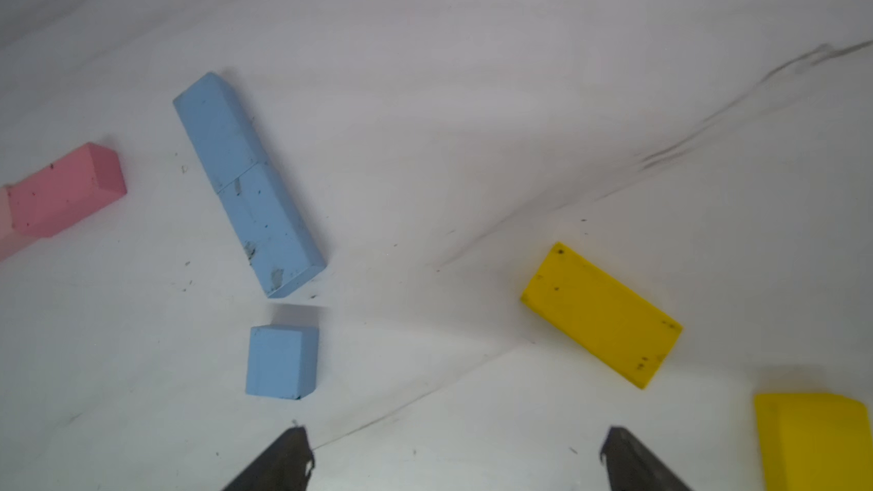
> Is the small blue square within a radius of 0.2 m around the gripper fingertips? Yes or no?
Yes.
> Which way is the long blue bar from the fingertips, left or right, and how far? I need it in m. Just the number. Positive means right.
-0.106
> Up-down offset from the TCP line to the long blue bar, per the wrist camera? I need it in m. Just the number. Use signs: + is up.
+0.039
